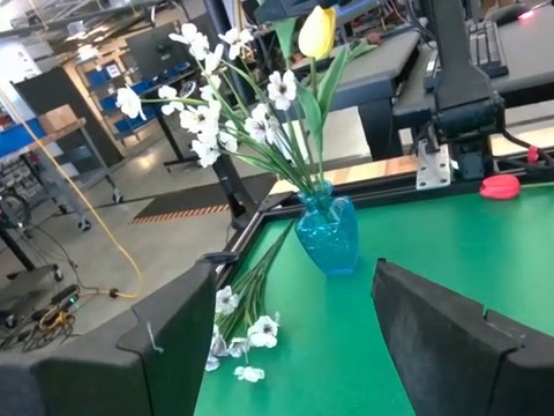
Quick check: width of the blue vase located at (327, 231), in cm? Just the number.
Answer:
8.0
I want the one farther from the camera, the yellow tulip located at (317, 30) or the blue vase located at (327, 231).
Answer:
blue vase
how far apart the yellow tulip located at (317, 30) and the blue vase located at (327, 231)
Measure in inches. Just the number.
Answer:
9.0
